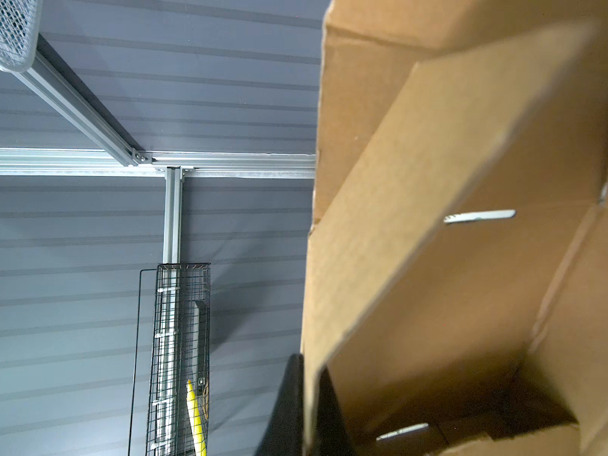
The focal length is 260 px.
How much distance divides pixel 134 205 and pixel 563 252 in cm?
71.9

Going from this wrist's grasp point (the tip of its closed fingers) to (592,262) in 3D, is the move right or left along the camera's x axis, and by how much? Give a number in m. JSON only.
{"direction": "right", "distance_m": 0.163}

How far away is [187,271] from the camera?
1.946 feet

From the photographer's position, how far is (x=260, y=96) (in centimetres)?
43.9

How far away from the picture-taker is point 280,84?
412 mm

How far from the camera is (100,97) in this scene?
1.375 ft

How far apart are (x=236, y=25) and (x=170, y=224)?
435 mm

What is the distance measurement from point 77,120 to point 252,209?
0.358 metres

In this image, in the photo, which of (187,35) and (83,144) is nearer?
(187,35)

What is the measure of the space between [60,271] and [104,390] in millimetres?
253

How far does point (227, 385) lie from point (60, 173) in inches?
23.10

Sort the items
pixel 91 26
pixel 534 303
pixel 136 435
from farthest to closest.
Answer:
pixel 136 435 → pixel 91 26 → pixel 534 303

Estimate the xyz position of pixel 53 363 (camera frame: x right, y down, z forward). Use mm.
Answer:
(-513, 259, 537)

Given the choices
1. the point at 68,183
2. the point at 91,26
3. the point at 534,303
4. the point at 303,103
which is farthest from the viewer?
the point at 68,183

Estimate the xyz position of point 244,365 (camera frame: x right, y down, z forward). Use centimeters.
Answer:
(-13.8, 29.9, 60.5)

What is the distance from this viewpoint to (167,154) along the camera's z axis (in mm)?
609

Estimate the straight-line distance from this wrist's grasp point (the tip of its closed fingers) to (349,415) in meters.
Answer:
0.071

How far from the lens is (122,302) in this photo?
22.63 inches

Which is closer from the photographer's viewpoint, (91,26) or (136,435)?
(91,26)

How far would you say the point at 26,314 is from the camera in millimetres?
539

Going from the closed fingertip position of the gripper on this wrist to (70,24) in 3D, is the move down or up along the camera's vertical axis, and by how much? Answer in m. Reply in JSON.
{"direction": "up", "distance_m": 0.271}

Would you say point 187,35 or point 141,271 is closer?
point 187,35

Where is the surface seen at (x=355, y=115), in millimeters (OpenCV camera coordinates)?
(21, -42, 101)

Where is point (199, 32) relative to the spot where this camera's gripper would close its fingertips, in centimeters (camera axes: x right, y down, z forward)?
(-13.1, -27.7, 22.1)

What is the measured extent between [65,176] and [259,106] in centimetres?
48.5

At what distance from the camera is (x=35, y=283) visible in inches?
21.61

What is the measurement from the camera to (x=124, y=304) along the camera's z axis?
57.5 cm
